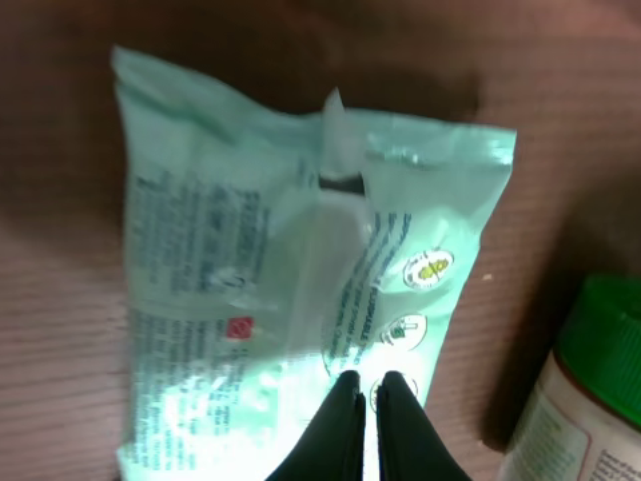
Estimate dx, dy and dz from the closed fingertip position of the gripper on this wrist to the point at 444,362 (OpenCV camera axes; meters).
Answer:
(0.030, 0.006, 0.041)

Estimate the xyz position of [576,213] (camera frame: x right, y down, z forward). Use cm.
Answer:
(7.9, -0.8, 12.5)

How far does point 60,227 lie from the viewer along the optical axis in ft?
0.332

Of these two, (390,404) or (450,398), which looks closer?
(390,404)

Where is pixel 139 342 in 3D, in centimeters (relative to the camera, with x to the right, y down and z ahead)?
(-3.7, 2.1, 9.3)

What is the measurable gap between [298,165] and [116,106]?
0.041m

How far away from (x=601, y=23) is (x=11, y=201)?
0.146 metres

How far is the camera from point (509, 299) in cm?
13.2

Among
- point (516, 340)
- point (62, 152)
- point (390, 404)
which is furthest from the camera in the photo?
point (516, 340)

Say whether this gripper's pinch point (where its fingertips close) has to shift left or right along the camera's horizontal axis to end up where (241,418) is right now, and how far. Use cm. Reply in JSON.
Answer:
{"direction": "left", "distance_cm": 2.8}

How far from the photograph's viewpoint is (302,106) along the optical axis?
101 mm

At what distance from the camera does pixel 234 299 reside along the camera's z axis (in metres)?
0.091

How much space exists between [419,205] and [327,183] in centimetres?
2.0

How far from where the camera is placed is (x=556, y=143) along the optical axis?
115mm

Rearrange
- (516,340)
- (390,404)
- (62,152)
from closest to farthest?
(390,404), (62,152), (516,340)

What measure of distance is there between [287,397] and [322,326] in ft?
0.068

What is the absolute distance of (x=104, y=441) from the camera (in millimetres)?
123

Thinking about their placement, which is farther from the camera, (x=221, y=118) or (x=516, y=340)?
(x=516, y=340)

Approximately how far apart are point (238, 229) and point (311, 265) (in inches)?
0.65

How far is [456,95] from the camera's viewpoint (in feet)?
0.346

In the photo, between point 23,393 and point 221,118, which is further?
point 23,393

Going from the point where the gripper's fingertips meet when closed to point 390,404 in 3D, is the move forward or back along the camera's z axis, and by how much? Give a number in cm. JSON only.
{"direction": "back", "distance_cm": 1.9}

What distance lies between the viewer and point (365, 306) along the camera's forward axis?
0.098m

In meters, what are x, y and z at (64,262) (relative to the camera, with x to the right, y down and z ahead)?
(-0.057, 0.005, 0.104)

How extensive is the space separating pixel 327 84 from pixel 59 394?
0.332ft

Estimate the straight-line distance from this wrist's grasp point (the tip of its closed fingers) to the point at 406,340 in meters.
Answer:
0.019

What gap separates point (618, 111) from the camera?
0.115 metres
